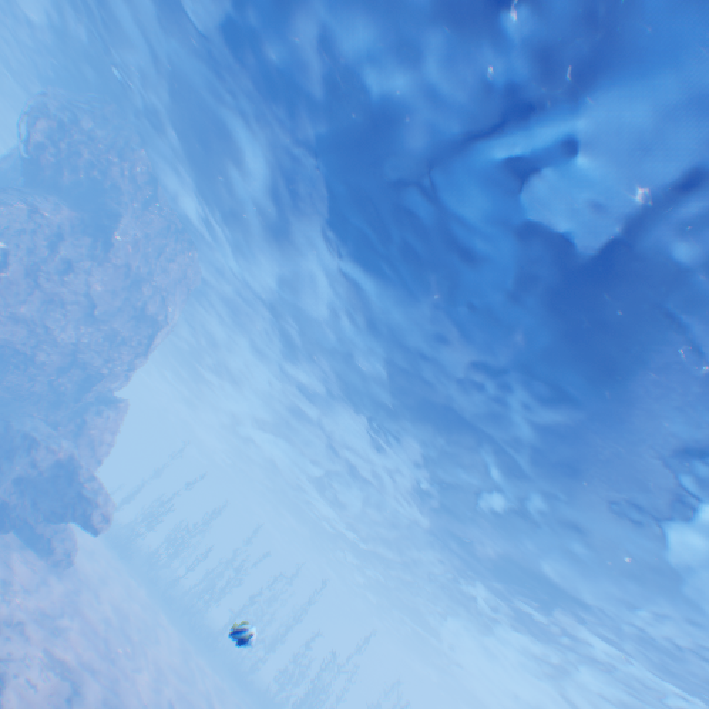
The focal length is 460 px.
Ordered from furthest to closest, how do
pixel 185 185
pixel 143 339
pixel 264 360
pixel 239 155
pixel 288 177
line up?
pixel 264 360 > pixel 143 339 > pixel 185 185 > pixel 239 155 > pixel 288 177

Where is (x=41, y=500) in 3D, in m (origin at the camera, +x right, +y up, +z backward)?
(-10.81, -5.09, -15.42)

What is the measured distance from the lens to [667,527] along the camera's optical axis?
11963 mm

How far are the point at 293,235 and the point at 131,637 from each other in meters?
16.9

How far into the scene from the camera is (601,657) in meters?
19.3

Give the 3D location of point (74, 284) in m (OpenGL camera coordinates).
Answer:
(-11.01, 2.70, -18.06)

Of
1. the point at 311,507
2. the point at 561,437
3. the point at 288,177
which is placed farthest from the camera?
the point at 311,507

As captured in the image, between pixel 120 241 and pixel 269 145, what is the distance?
879 cm

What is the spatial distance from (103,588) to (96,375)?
9.52 m

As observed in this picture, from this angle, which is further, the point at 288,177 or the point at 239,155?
the point at 239,155

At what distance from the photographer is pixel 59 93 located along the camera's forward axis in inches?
719

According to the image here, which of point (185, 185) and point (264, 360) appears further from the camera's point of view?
point (264, 360)

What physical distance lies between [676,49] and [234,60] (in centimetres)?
1050

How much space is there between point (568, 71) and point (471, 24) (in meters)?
1.89

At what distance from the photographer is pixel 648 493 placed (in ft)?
38.4

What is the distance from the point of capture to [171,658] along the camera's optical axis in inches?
787

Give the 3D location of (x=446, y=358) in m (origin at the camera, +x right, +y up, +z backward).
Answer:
(2.83, -0.16, -14.12)

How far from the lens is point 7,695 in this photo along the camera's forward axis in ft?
27.3

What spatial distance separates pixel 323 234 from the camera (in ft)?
48.0

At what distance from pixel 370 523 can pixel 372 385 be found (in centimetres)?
1637

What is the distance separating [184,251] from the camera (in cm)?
2198

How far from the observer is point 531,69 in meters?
7.89

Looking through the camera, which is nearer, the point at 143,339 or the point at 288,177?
the point at 288,177
